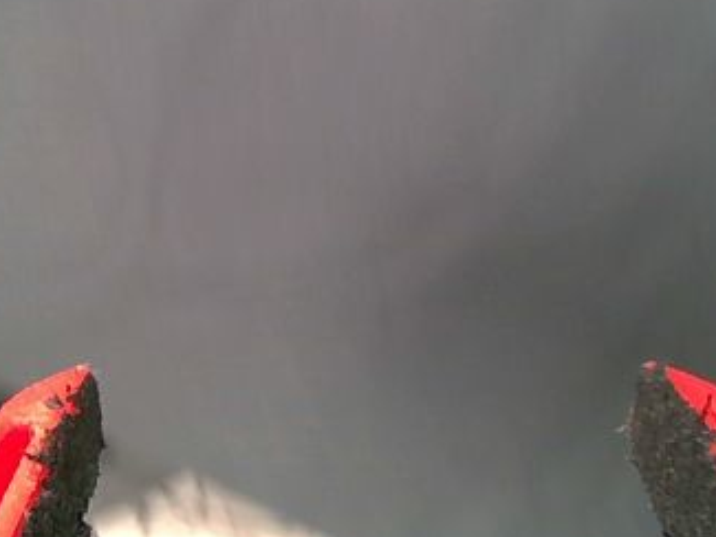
**Question:** What depth does the camera see the surface at (106, 260) at in centimeters? No need to be exact. Say it as you would aloud.
**Answer:** twenty-six centimetres

**Question:** Tell me the distance from the viewpoint to the surface at (413, 177). [centimeters] No need to be exact. Say it as you would aloud.
**Answer:** twenty-four centimetres

**Question:** i need the depth for the surface at (294, 403)
[centimeters] No need to be exact. Say it as you would aloud.
**Answer:** twenty-seven centimetres

**Question:** How far is the surface at (194, 150) from where the picture was taken in centimeters? No need to be exact. Say it as you would aloud.
**Answer:** twenty-four centimetres

**Question:** I'd like the distance from the camera to the surface at (562, 483). [centimeters] No need to be exact. Say it as you would aloud.
**Answer:** twenty-seven centimetres

**Question:** Quick check: how far is the surface at (413, 177) from the surface at (106, 260) in centimeters? No need to be exact. Say it as you would aloud.
**Answer:** ten centimetres

**Question:** From where this photo was taken, how far away is the surface at (487, 304) in centimeters? No need to be exact. Say it as you would aloud.
**Answer:** twenty-five centimetres

